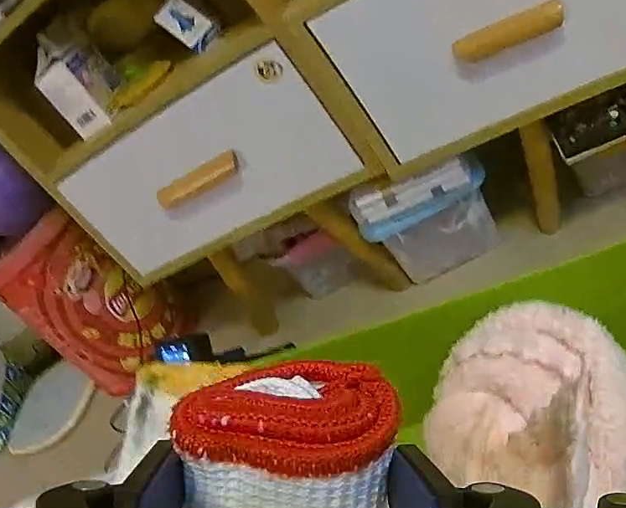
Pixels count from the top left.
> Of the spot at pixel (256, 501) and the spot at pixel (386, 241), which one is farther from the camera?
The spot at pixel (386, 241)
> Out of the spot at pixel (3, 169) and the red cuff @ (287, 443), which one is the farther away?
The spot at pixel (3, 169)
> Depth estimate for the spot at pixel (565, 355), please. A rough figure will do.
191 millimeters
